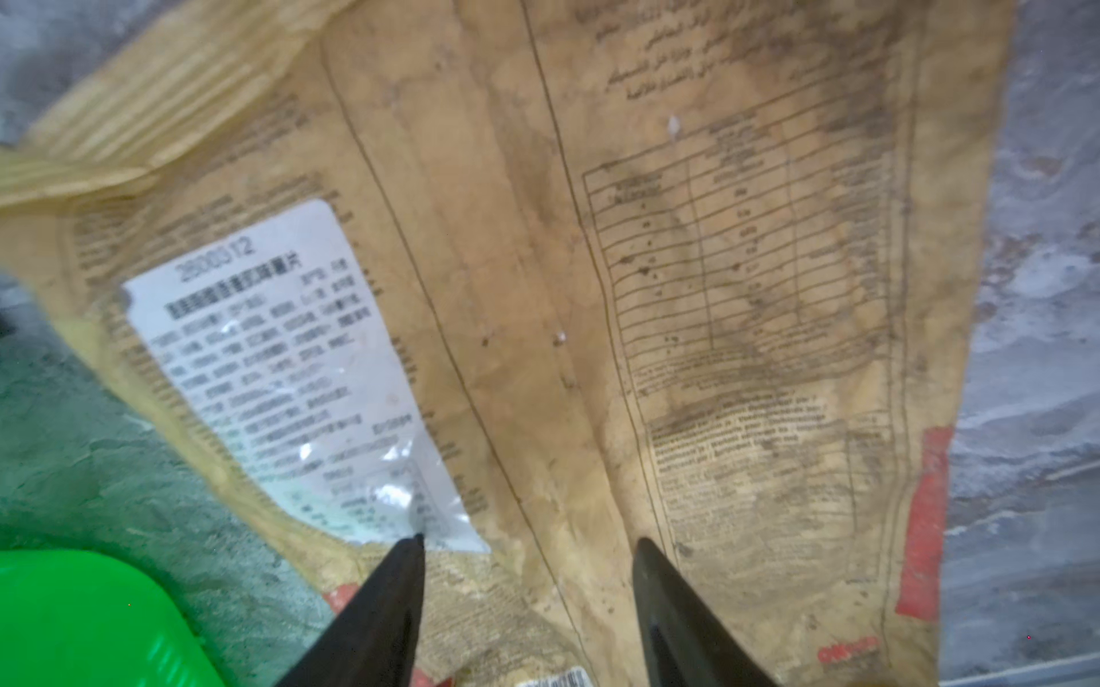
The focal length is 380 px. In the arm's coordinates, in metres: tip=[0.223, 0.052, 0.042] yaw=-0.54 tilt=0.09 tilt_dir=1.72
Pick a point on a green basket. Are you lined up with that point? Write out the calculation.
Green basket: pixel (93, 628)
Spot straight below the gripper: (536, 472)
Gap right in the image ≈ -0.153 m
Gap up in the image ≈ -0.057 m
Image right, in the arm's axes = (cos(yaw), sin(yaw)) = (cos(-0.54), sin(-0.54)) = (0.858, -0.514)
Image up, in the arm's axes = (-sin(yaw), cos(yaw)) = (0.514, 0.858)
Move = gap right * image right + gap up * image up = -0.153 * (0.858, -0.514) + (-0.057) * (0.514, 0.858) = (-0.161, 0.030) m
Target = tip + move = (0.223, 0.052) + (-0.161, 0.030) = (0.062, 0.082) m
Length of the move = sqrt((-0.161)^2 + 0.030^2) = 0.164 m
Lined up (within 0.02 m)? 0.164 >= 0.02, so no
